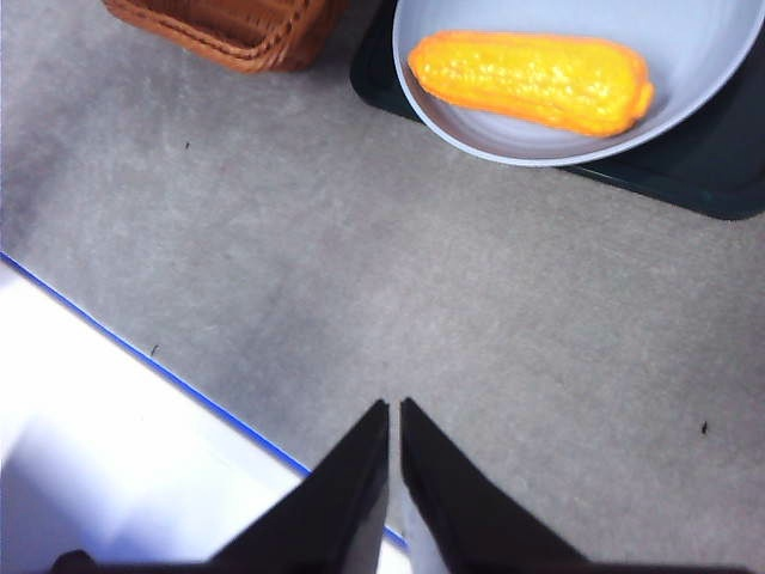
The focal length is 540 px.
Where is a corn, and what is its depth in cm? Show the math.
Position in the image: (532, 81)
Opposite edges: (414, 48), (652, 100)
Apparent size = √((652 − 414)² + (100 − 48)²) = 244 px
True size ≈ 13.5 cm
Distance = focal length × true size ÷ apparent size = 540 × 13.5 ÷ 244 = 29.9 cm
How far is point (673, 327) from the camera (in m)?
0.274
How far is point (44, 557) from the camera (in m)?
0.385
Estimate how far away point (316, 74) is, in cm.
39.4
